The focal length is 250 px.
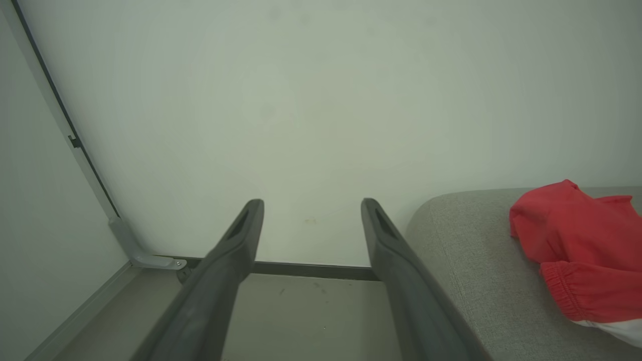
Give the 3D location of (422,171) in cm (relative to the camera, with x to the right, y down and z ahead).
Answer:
(22.1, -6.1, 53.8)

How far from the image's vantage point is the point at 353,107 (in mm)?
504

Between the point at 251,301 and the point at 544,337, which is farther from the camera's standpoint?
the point at 251,301

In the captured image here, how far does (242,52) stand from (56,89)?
1.842 ft

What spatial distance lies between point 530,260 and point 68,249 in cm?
101.6

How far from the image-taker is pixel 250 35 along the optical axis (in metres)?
0.478

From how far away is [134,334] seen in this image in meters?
0.666

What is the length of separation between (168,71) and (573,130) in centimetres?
83.4

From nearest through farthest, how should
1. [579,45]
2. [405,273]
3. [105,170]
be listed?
1. [405,273]
2. [579,45]
3. [105,170]

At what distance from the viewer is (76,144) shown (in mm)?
676

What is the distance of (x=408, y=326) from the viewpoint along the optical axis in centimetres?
6.4

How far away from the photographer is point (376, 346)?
0.569 metres

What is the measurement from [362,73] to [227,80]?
0.287 m

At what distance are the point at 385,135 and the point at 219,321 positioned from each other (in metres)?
0.507

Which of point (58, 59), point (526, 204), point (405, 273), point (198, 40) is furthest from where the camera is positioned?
point (58, 59)

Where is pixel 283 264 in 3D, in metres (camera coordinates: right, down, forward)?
(-0.120, 0.207, 0.776)

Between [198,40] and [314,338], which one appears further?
[314,338]

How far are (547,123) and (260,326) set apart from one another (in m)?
0.780

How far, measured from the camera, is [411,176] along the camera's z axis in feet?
1.804

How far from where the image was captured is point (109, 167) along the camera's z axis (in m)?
0.722

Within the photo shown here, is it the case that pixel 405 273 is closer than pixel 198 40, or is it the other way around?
pixel 405 273

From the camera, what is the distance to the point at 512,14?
376 mm

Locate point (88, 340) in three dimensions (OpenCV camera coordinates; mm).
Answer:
(-657, 400, 657)
